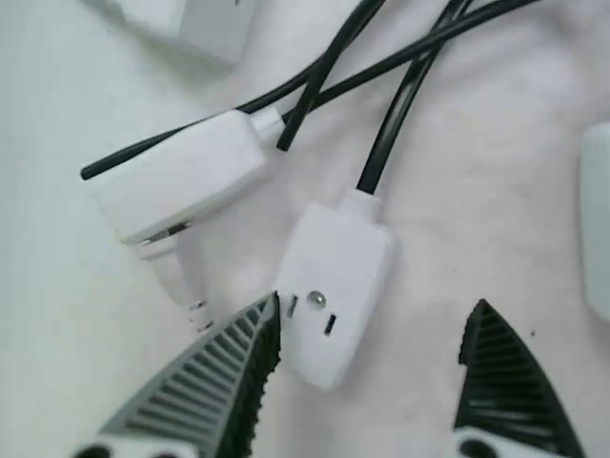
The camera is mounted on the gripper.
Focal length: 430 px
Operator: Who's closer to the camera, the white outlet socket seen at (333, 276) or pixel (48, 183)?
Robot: The white outlet socket seen at (333, 276)
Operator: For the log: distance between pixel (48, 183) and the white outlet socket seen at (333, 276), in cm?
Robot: Roughly 12.1 cm
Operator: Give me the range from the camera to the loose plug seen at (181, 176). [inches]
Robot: Roughly 4.7 in
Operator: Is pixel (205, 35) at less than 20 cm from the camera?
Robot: Yes
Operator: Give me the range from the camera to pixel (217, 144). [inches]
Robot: Roughly 4.6 in
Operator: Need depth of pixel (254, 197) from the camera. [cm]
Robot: Roughly 14.3 cm
